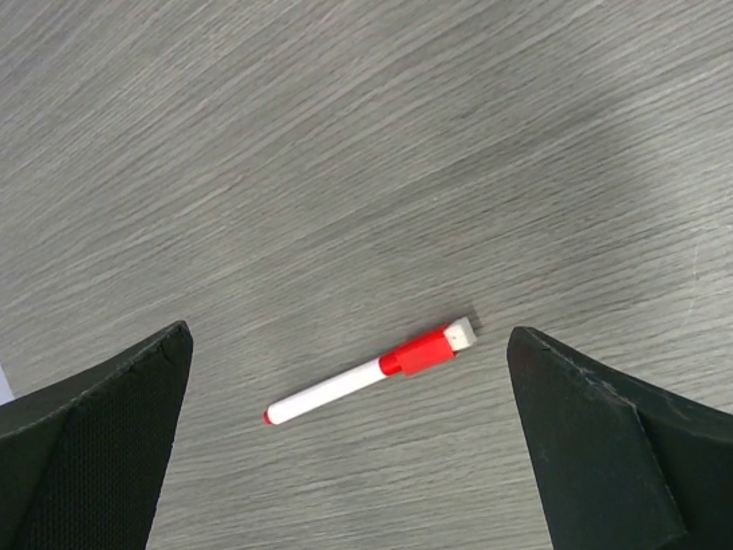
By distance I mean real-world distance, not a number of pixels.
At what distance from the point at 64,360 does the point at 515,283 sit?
27.3cm

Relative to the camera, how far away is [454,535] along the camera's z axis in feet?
0.756

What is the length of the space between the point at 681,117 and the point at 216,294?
209mm

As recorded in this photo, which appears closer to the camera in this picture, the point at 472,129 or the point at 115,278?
the point at 472,129

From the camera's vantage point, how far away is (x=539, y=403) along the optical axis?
12.7cm

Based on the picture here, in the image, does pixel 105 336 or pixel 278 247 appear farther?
pixel 105 336

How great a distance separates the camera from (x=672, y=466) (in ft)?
0.249

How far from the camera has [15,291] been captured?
32.7 cm

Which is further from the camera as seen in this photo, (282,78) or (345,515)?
(345,515)

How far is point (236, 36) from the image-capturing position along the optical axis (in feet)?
0.757

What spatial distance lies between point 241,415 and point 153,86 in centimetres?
16.9

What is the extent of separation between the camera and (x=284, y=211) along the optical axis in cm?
23.6

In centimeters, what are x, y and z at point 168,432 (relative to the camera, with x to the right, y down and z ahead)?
(-4.9, 3.9, 13.1)

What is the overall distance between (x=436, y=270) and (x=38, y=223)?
24.2 centimetres

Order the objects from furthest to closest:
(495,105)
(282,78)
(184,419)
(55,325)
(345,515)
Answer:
(55,325), (184,419), (345,515), (282,78), (495,105)

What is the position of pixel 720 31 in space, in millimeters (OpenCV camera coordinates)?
(110, -76, 161)

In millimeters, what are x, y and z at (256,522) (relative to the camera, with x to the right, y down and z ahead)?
(-58, 131, 277)

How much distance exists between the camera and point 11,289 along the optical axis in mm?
329

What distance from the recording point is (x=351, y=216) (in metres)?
0.223

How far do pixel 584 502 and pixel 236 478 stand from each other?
216 millimetres

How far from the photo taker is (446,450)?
22.5 centimetres

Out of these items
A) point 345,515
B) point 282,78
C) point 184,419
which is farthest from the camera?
point 184,419

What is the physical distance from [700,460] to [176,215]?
0.803ft
